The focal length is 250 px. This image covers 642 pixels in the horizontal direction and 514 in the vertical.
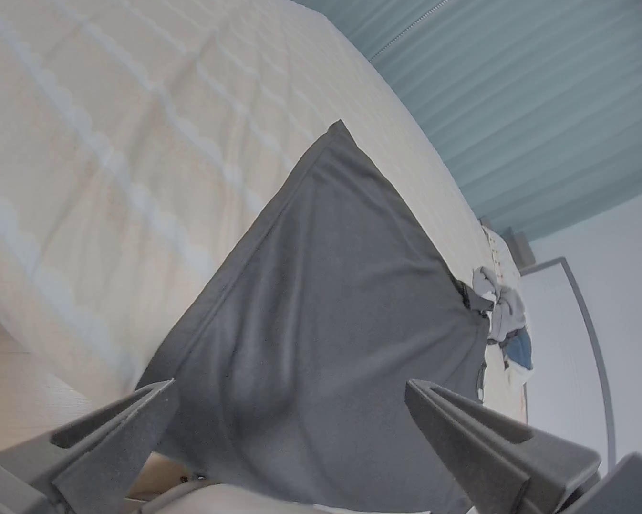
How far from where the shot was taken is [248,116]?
0.752 ft

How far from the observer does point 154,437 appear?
63 mm

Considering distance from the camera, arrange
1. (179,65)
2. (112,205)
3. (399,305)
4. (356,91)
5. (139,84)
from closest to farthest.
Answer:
(112,205)
(139,84)
(179,65)
(399,305)
(356,91)

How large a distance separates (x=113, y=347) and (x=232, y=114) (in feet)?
0.727

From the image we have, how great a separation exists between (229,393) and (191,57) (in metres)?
0.315

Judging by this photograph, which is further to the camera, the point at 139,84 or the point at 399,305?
the point at 399,305

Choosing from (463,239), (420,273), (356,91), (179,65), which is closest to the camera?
(179,65)

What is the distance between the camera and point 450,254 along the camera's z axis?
567mm

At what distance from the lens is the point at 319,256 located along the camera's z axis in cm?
21.8

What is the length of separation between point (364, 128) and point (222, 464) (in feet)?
1.771

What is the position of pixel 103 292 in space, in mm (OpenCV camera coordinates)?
(-113, 18, 99)

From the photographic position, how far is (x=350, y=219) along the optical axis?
0.908 feet

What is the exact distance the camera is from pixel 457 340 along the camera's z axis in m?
0.402

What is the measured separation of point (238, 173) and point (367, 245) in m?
0.158

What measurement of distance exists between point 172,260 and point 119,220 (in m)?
0.040

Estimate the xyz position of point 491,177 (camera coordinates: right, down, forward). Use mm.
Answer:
(1183, -546, 1516)

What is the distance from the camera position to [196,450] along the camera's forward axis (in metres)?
0.108

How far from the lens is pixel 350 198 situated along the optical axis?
0.295 m

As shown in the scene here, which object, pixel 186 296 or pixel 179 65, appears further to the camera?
pixel 179 65

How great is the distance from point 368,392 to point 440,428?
0.493 ft

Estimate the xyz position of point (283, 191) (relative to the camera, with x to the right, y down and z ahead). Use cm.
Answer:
(-3.3, -5.9, 21.8)

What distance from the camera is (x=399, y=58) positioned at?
1220 mm
